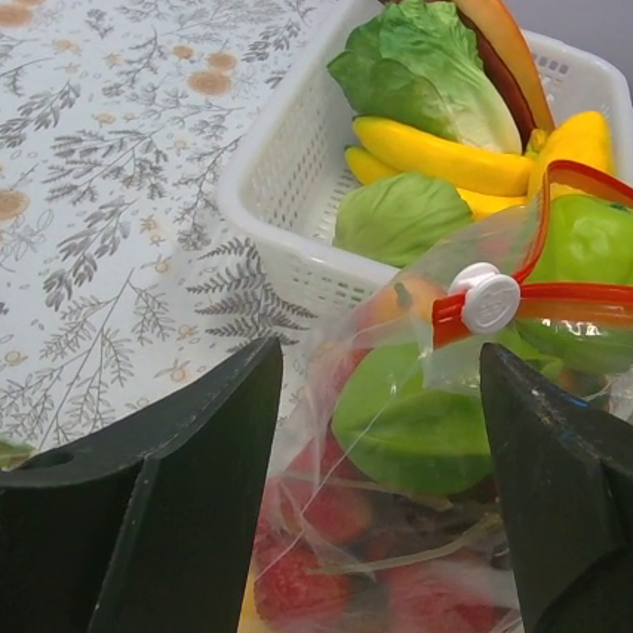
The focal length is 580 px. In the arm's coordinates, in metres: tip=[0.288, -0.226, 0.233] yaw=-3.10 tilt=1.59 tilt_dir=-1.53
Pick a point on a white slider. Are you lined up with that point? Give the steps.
White slider: pixel (492, 292)
Where the gripper would land if lowered vertically: (340, 457)
Error right in the image ≈ 0.024 m
Error up in the image ≈ 0.008 m
Image right, in the arm's axes = (cos(yaw), sin(yaw)) = (cos(-3.10), sin(-3.10)) = (-0.999, -0.042)
Image up, in the arm's axes = (-sin(yaw), cos(yaw)) = (0.042, -0.999)
Move = error right × image right + error up × image up = 0.024 × (-0.999, -0.042) + 0.008 × (0.042, -0.999) = (-0.024, -0.009) m
Goal = tip + move = (0.288, -0.226) + (-0.024, -0.009) = (0.264, -0.235) m
Distance to move = √((-0.024)² + (-0.009)²) = 0.026 m
Lined up (within 0.02 m)? 0.026 ≥ 0.02, so no
